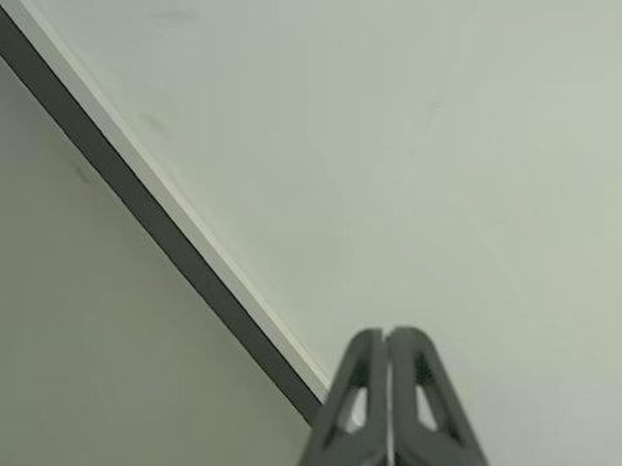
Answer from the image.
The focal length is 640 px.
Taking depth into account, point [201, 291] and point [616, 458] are 61.0 cm apart.
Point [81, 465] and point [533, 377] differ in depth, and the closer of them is point [81, 465].
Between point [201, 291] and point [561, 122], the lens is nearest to point [561, 122].
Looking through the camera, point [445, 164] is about 68.0 cm away.
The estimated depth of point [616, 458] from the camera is 82.2 cm.
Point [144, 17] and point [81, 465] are 44.2 cm apart.
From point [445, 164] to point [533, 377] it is 31.5 cm.
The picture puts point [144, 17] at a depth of 68.2 cm.
